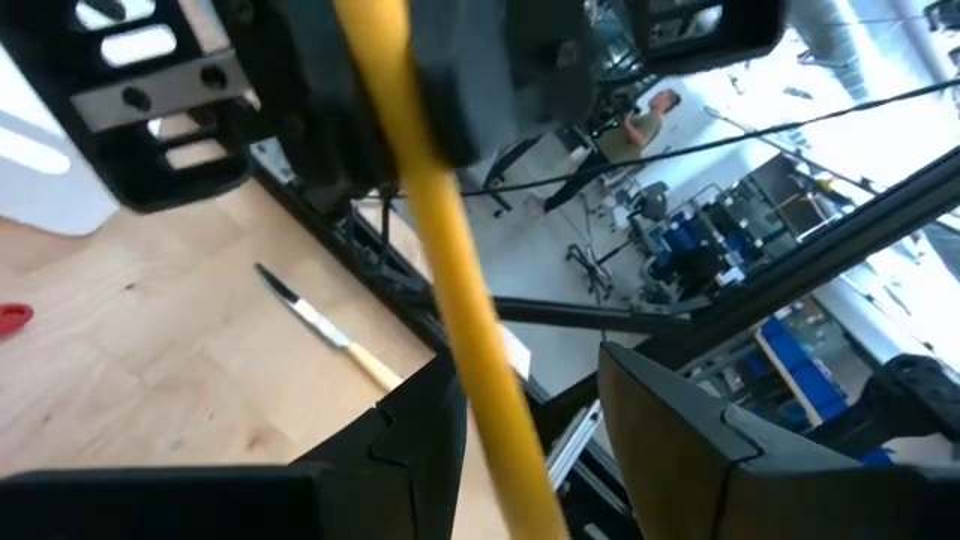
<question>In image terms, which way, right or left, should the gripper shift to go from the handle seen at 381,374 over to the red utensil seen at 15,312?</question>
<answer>left</answer>
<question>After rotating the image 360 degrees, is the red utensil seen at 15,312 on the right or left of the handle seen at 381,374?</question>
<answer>left</answer>
